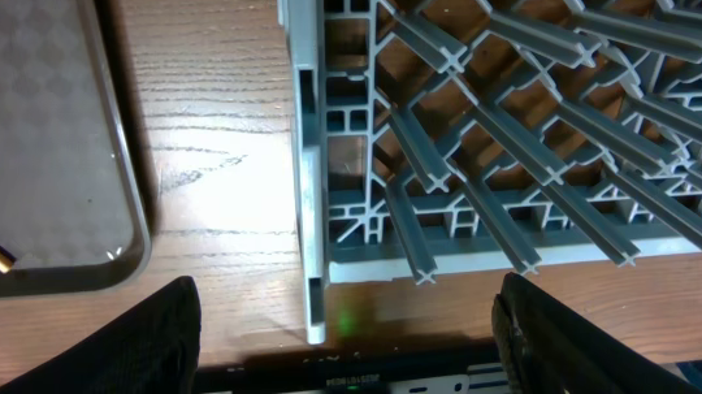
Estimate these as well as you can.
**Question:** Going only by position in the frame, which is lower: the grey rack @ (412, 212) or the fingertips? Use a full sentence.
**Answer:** In the frame, the fingertips appear lower than the grey rack @ (412, 212).

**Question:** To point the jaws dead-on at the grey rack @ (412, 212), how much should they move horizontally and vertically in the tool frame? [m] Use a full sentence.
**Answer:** The alignment correction needed for the grey rack @ (412, 212) in the gripper's frame is 0.041 metres to the right and 0.060 metres down.

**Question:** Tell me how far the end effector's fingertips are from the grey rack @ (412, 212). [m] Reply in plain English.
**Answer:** Straight-line range from the fingertips to the grey rack @ (412, 212): 0.156 metres.

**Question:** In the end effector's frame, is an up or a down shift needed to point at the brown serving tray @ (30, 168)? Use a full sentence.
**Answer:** In the gripper's own frame, the vertical direction toward the brown serving tray @ (30, 168) is down.

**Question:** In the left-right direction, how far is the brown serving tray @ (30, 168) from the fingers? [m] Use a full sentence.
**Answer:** The side-to-side move that centers the gripper on the brown serving tray is 0.190 metres to the left.

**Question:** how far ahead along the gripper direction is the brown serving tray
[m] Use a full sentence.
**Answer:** The brown serving tray lies ahead of the gripper tips, along the gripper axis, by 0.156 metres.

